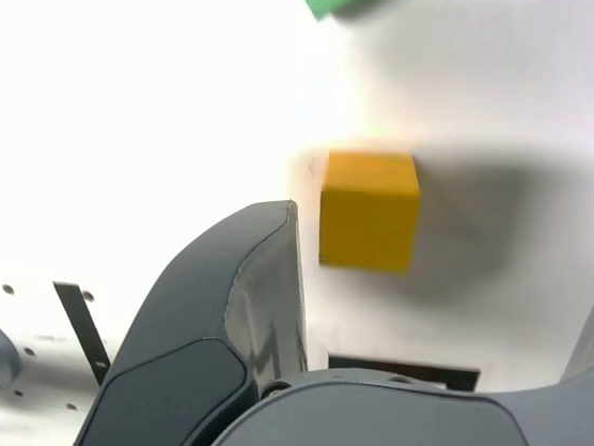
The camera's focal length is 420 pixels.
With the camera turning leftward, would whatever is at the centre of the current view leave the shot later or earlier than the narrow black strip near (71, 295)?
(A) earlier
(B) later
(A) earlier

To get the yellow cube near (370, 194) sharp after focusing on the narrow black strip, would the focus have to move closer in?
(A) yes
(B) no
(A) yes

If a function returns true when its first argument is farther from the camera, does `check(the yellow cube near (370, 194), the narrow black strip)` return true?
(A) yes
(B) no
(B) no

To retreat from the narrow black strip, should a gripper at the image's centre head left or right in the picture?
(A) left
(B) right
(B) right

